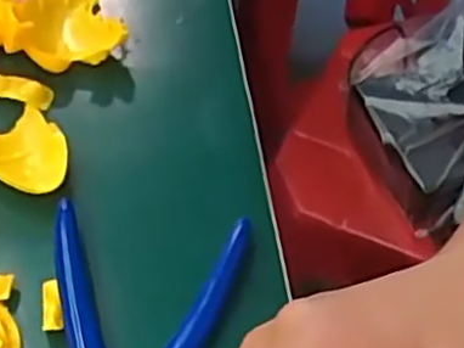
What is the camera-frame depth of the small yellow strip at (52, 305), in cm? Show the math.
Opposite edges: (52, 278), (53, 332)
Actual size across the line of sight ≈ 2.2 cm
Size in pixels = √((53 - 52)² + (332 - 278)²) = 54 px
Focal length ≈ 780 px
Distance = focal length × actual size / size in pixels = 780 × 2.2 / 54 = 31.8 cm
